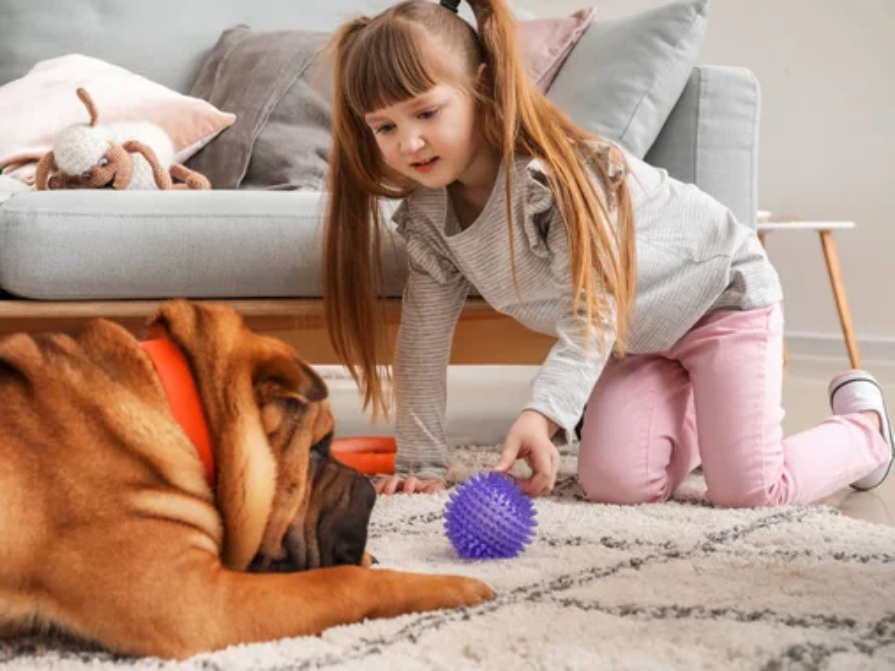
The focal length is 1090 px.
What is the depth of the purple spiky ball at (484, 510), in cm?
153.5
